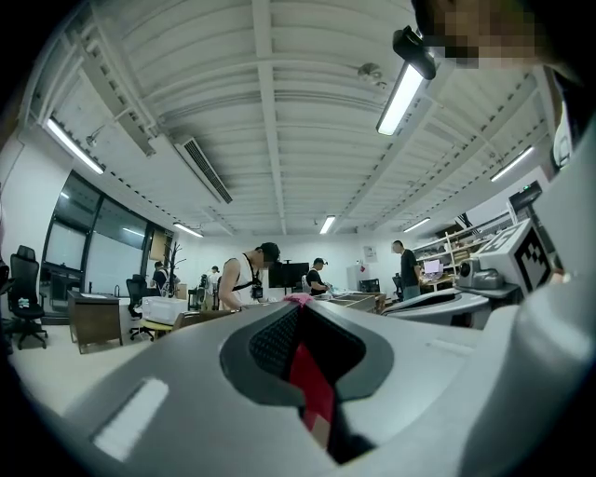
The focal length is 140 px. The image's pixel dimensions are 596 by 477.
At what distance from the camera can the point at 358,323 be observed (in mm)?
62

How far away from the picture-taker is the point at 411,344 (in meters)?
0.044

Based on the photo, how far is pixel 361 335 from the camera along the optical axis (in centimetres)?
5.3
